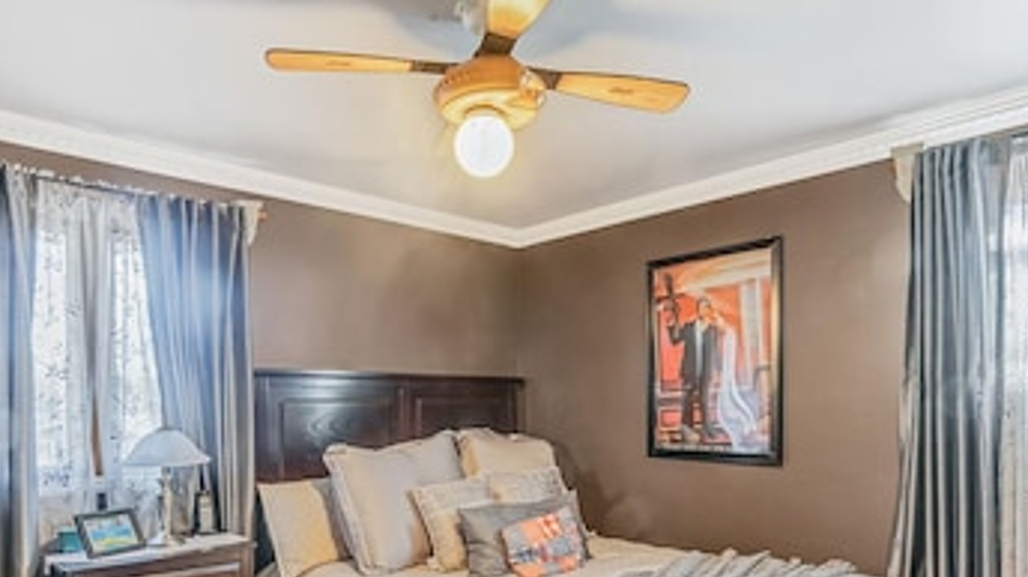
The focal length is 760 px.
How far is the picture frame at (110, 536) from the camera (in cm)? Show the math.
Endpoints: (78, 536), (139, 524)
Physical size ≈ 23.3 cm
Apparent size = √((139 - 78)² + (536 - 524)²) = 62 px
Distance from the camera = focal length × physical size / apparent size = 760 × 23.3 / 62 = 285.6 cm
